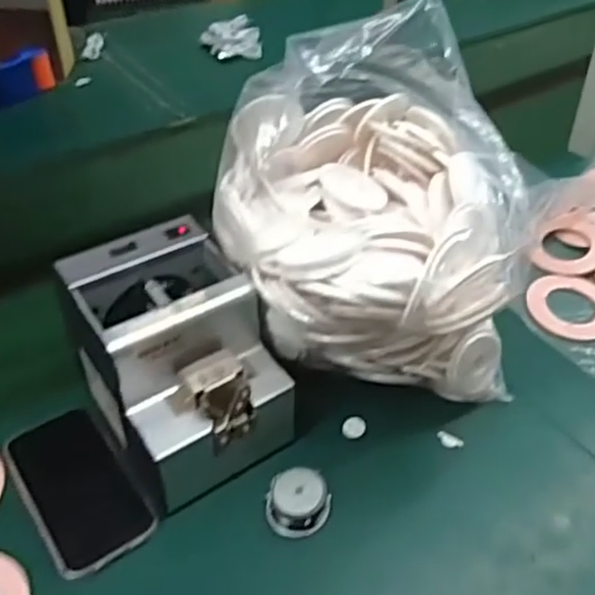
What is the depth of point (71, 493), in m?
0.547
